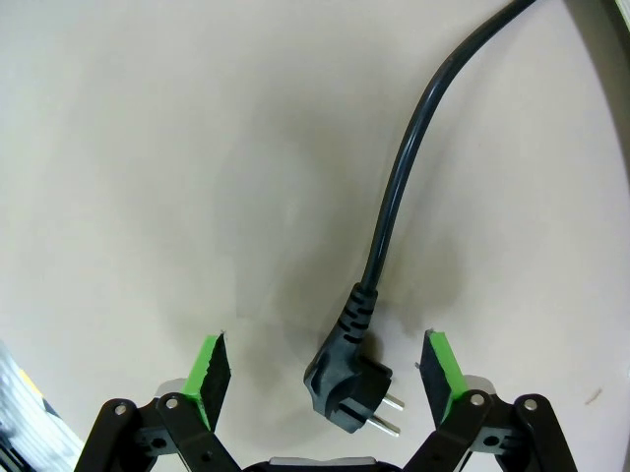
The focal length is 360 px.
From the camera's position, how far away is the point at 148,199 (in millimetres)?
149

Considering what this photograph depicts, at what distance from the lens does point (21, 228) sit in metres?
0.155

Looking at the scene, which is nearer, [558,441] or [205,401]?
[558,441]

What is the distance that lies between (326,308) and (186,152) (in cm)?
9.4

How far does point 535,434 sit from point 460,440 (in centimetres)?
2.4

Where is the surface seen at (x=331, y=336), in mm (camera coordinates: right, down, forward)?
(7, 41, 152)

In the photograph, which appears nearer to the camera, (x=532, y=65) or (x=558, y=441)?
(x=558, y=441)

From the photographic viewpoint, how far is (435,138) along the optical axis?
0.458 feet

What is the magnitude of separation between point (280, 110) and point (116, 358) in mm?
161

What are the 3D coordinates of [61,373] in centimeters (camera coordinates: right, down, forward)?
(-16.9, 8.6, 18.4)

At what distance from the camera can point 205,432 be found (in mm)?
83

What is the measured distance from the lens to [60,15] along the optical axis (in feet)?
0.397

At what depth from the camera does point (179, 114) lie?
0.138 meters

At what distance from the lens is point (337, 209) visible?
0.150 metres

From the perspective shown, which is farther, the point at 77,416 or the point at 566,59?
the point at 77,416

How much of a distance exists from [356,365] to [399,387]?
4.7 cm

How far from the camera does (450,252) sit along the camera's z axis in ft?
0.506
